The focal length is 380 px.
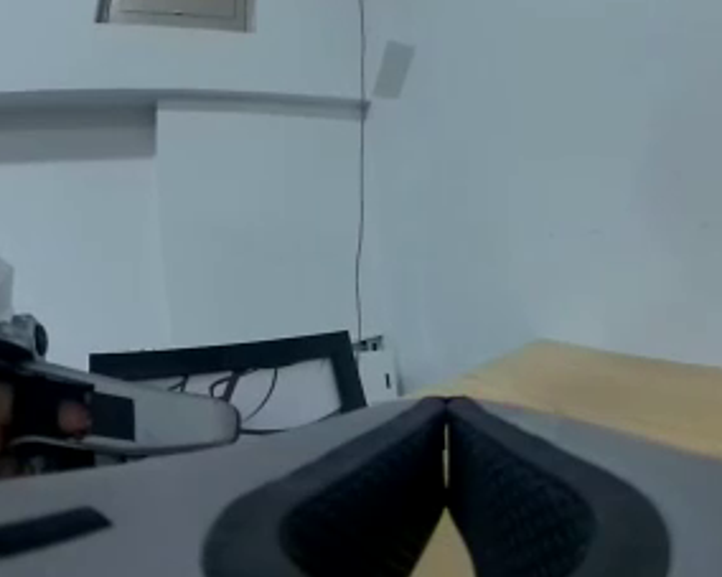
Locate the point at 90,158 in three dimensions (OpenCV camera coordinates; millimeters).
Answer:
(-793, -333, 992)

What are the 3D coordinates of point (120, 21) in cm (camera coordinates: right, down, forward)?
(-72.9, -70.9, 88.3)

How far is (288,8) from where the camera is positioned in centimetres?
101.8

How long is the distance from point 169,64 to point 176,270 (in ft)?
1.839

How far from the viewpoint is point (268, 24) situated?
1.004 meters

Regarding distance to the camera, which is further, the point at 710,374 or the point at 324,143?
the point at 324,143

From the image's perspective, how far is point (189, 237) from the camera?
41.49 inches

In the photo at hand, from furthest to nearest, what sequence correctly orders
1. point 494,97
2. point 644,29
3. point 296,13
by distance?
point 296,13 → point 494,97 → point 644,29

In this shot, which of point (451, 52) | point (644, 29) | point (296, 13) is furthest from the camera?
point (296, 13)

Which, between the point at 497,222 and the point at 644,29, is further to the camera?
the point at 497,222

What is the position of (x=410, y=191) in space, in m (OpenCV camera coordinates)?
(0.155, -0.309, 1.200)

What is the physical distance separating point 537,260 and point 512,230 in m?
0.099

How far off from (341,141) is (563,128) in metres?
0.733

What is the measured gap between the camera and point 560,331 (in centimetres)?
76.7

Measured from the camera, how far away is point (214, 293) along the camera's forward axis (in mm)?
1099

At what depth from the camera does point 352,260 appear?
1.249m

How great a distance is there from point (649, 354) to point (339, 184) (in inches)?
38.46

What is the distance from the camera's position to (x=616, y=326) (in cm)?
63.7

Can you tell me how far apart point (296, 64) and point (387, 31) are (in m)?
0.304

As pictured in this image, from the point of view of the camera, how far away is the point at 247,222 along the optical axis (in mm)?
1111

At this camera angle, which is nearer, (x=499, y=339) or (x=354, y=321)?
(x=499, y=339)

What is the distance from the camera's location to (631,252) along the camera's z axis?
22.75 inches

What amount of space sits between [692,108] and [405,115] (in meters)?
0.886
